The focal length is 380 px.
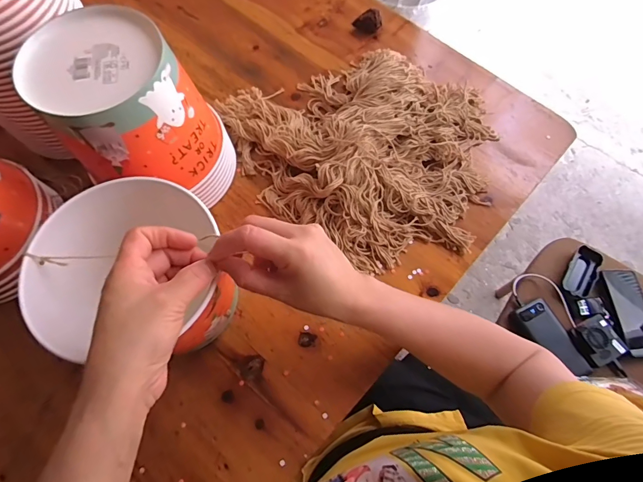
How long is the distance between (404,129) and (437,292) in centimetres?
21.1

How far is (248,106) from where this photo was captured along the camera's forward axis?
0.54m

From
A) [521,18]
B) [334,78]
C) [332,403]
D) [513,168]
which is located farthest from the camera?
[521,18]

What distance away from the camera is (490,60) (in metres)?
1.56

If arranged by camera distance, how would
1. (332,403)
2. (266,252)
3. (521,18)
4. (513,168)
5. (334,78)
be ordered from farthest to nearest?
1. (521,18)
2. (334,78)
3. (513,168)
4. (332,403)
5. (266,252)

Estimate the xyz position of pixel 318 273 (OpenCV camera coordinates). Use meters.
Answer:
(-0.002, 0.026, 0.304)

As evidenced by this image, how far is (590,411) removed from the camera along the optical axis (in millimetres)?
278

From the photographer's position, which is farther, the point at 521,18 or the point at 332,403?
the point at 521,18

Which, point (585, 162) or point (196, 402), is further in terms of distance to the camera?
point (585, 162)

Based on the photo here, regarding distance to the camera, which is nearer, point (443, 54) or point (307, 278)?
point (307, 278)

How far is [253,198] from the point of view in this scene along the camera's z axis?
49.8 centimetres

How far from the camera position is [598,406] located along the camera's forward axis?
0.915 feet

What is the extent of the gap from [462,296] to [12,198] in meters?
1.07

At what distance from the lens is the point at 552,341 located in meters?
0.67

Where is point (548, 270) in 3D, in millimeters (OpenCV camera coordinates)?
(466, 61, 747)

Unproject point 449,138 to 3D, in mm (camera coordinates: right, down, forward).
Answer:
(171, -136, 494)

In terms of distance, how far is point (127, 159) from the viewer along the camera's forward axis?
1.255ft

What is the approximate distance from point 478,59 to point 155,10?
4.634ft

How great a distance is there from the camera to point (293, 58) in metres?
0.58

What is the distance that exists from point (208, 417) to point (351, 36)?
1.865ft

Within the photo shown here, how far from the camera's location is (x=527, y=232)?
3.905ft

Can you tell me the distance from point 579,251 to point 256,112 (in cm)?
68.0

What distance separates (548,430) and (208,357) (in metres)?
0.34
